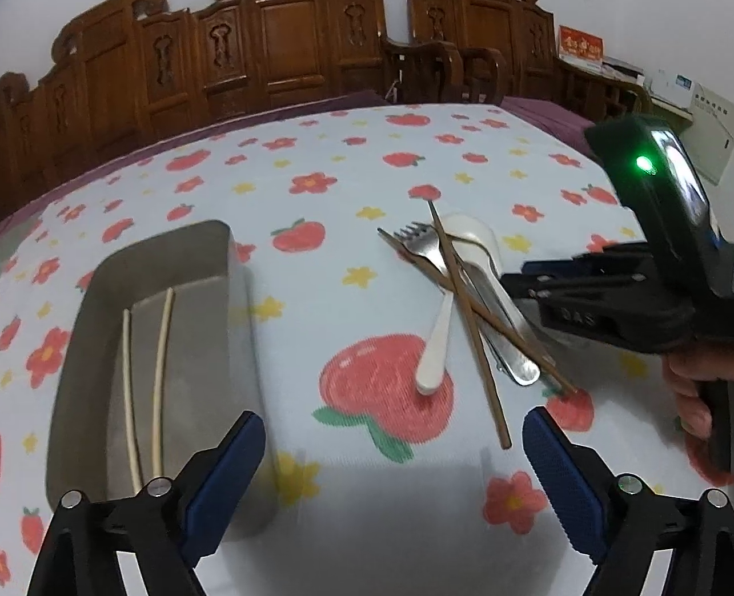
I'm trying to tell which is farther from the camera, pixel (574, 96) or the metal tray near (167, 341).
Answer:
Pixel (574, 96)
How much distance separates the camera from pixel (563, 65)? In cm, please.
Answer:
111.4 cm
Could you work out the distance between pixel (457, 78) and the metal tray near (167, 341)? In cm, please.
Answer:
78.6 cm
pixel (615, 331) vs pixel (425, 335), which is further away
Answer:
Pixel (425, 335)
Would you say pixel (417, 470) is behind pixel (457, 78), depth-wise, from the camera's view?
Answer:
No
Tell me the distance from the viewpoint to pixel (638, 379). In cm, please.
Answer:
18.8 cm
